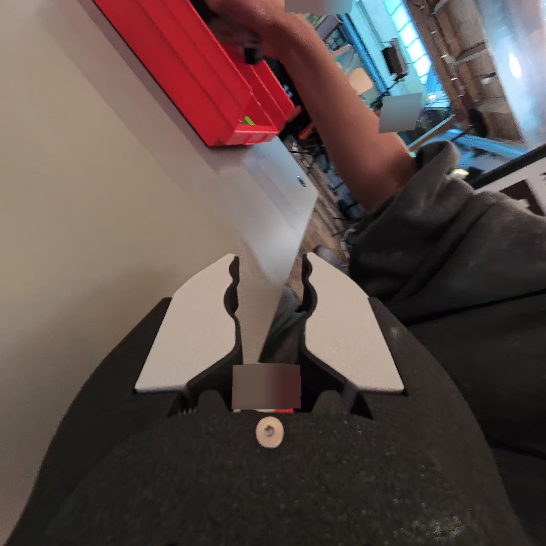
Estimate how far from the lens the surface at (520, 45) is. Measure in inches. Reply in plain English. The surface at (520, 45) sits 104 in from the camera.
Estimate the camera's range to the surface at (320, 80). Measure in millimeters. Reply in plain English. Measured from the camera, the surface at (320, 80) is 321 mm away.
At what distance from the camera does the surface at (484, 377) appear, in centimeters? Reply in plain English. The z-distance from the camera to the surface at (484, 377) is 22 cm.
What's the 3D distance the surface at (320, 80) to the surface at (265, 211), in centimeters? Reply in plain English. Between the surface at (320, 80) and the surface at (265, 211), the distance is 20 cm.
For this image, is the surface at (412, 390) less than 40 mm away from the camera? no
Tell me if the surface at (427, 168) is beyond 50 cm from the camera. no
